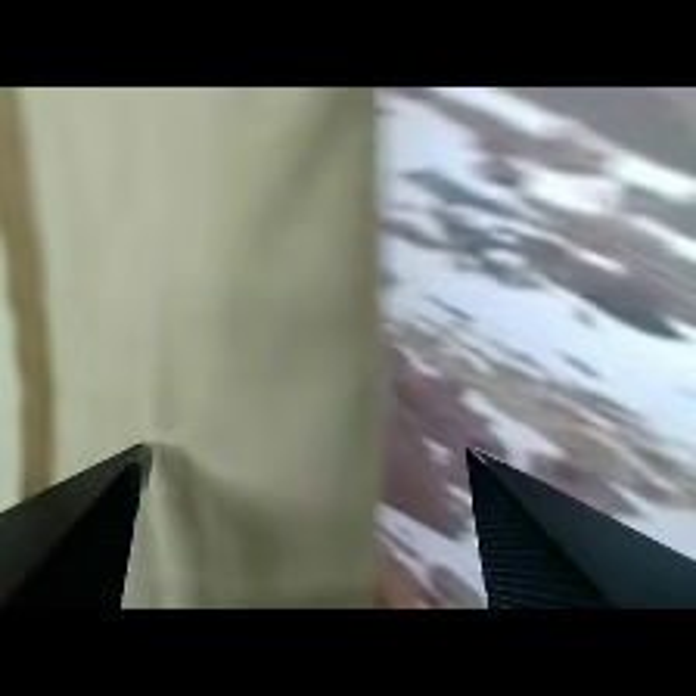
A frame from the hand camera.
| real distance point (682, 302) to point (595, 411) | 0.027 m |
| direct distance point (691, 414)–point (560, 184) | 0.050 m |
| distance camera to point (613, 396) | 0.141 m |
| point (691, 414) depth estimate | 0.134 m |
| point (669, 495) distance from viewpoint | 0.141 m |
| point (595, 411) camera distance | 0.145 m |
